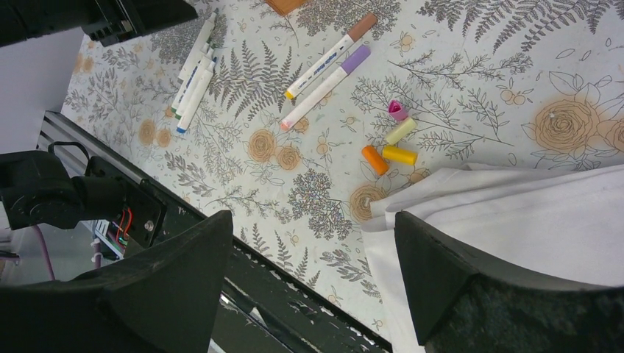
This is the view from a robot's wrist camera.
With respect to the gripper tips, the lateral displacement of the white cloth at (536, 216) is 16 centimetres to the right.
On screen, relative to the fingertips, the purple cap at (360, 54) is higher.
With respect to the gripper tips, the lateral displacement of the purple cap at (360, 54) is 5 centimetres to the right.
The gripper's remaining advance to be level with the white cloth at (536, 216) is 4 centimetres.
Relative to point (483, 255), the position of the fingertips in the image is higher.
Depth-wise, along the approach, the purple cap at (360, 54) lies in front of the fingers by 22 centimetres.
